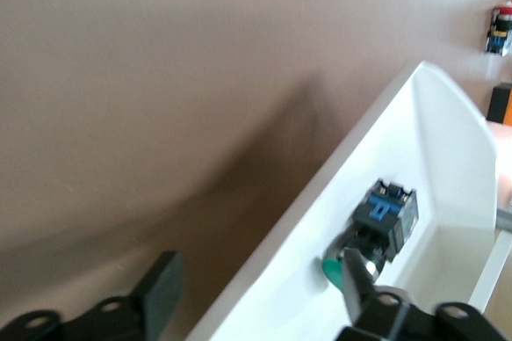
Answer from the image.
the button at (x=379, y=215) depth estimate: 22.9 cm
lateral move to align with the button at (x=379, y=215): 7.5 cm to the right
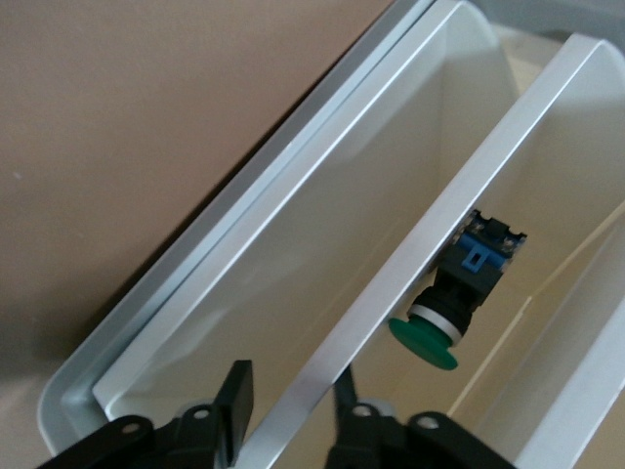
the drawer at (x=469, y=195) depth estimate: 15.6 cm
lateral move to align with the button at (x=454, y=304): 7.4 cm to the right
